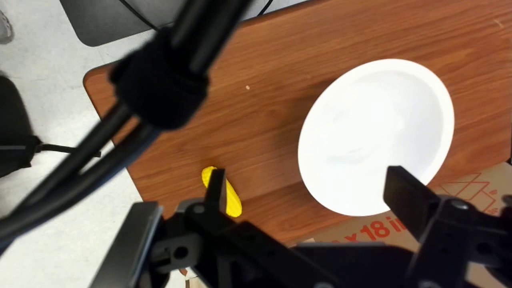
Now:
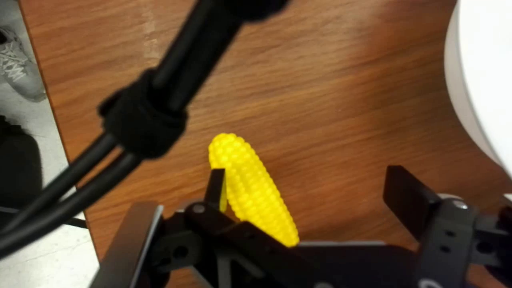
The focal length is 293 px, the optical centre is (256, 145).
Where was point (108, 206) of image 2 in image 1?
[154, 197]
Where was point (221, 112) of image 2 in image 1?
[206, 155]
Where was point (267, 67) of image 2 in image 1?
[229, 133]
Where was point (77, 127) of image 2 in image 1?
[136, 166]
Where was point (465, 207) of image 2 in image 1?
on the gripper
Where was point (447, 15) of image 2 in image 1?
hidden
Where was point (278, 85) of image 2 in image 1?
[234, 141]
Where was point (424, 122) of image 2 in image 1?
hidden
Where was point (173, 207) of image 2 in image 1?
[186, 196]
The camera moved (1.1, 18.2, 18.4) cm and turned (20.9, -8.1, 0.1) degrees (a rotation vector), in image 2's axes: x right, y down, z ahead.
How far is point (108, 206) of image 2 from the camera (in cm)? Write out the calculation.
Same point in image 1: (154, 197)
Lens distortion: small
Without the rotation = (154, 197) rotated by (-20.9, 8.1, -0.1) degrees = (188, 316)
Shift in y = 316 - 206 = 110 px
Pixels from centre = 316 - 145 = 171 px
Depth = (focal length · move down - pixels from centre · move ahead) / shift = (293 · 18.2 - 171 · 18.4) / 110 = (5332.6 - 3146.4) / 110 = 2186.2 / 110 = 19.9 cm
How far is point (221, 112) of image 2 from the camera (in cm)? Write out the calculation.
Same point in image 1: (206, 155)
Lens distortion: small
Without the rotation = (206, 155) rotated by (-20.9, 8.1, -0.1) degrees = (246, 268)
Shift in y = 268 - 112 = 156 px
Pixels from centre = 268 - 145 = 123 px
Depth = (focal length · move down - pixels from centre · move ahead) / shift = (293 · 18.2 - 123 · 18.4) / 156 = (5332.6 - 2263.2) / 156 = 3069.4 / 156 = 19.7 cm
